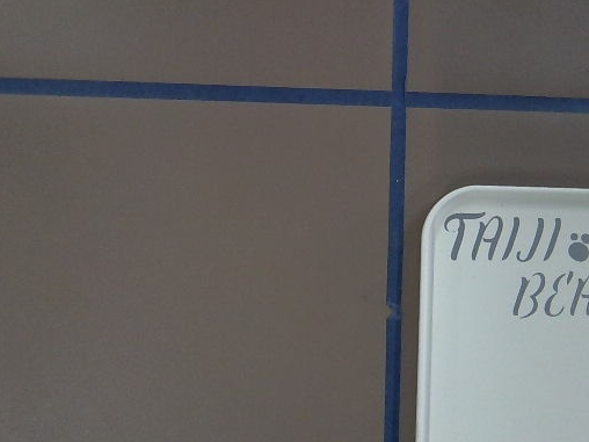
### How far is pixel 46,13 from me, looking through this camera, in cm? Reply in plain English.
From the lens, pixel 46,13 is about 33.1 centimeters away.

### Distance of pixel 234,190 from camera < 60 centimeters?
Yes.

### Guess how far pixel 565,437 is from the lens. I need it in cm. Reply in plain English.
Looking through the camera, pixel 565,437 is about 35.2 centimeters away.

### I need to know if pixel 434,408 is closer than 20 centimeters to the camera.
No.

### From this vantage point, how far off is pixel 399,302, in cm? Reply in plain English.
The picture puts pixel 399,302 at a depth of 34.7 centimeters.

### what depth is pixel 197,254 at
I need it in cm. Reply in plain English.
Pixel 197,254 appears at a camera distance of 34.0 centimeters.

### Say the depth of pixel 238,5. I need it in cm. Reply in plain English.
The distance between the lens and pixel 238,5 is 33.6 centimeters.

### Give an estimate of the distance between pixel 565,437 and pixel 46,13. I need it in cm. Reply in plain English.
Pixel 565,437 and pixel 46,13 are 42.7 centimeters apart.

